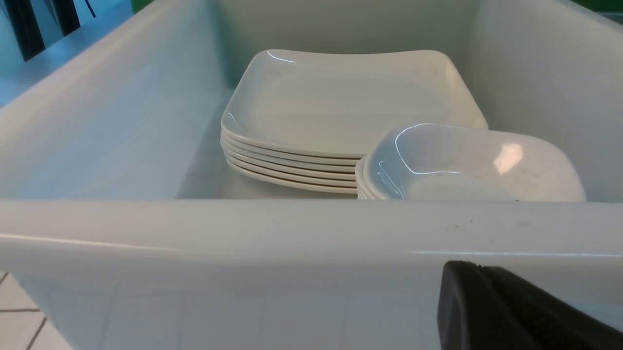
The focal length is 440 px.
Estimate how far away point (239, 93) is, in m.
0.463
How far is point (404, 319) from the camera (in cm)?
14.4
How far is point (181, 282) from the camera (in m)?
0.135
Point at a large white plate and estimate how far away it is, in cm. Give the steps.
Location: (317, 105)
Opposite edges: (229, 103), (476, 104)
Apparent span = sqrt((476 - 229)^2 + (104 - 103)^2) = 247 px
Real span ≈ 23.9 cm
Distance = focal length * real span / apparent span = 440 * 23.9 / 247 = 42.6 cm
